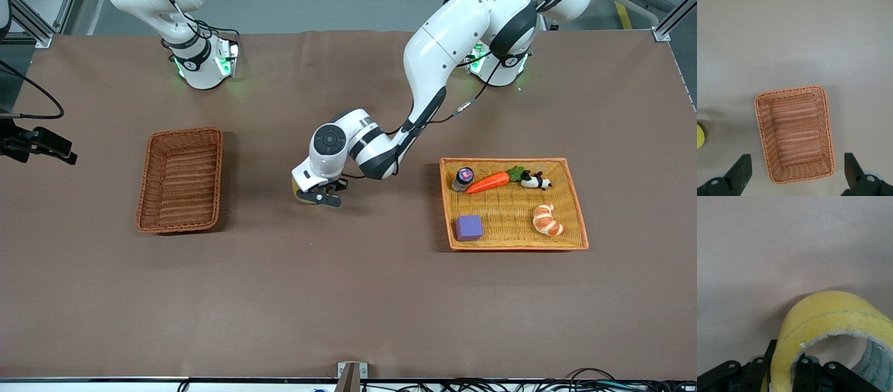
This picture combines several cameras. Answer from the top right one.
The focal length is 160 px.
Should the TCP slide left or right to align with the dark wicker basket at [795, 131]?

Left

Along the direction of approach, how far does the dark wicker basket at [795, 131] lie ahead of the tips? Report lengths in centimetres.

~41.9 cm

